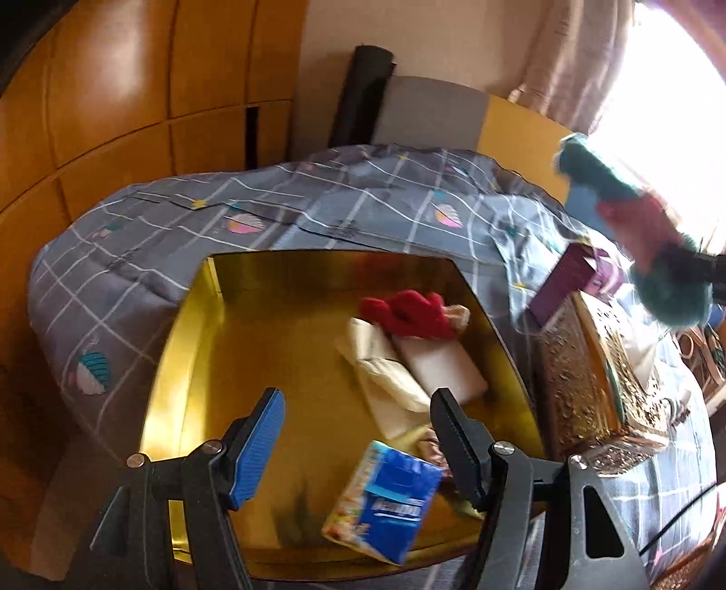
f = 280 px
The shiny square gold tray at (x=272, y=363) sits 245mm from the camera.
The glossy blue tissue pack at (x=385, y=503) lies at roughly 140mm from the camera.
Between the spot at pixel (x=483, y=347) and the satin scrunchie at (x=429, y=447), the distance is 110mm.
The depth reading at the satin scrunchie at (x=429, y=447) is 190mm.
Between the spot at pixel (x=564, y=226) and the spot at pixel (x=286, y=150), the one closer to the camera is the spot at pixel (x=564, y=226).
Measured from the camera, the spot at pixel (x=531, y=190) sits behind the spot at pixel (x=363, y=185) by 207mm.
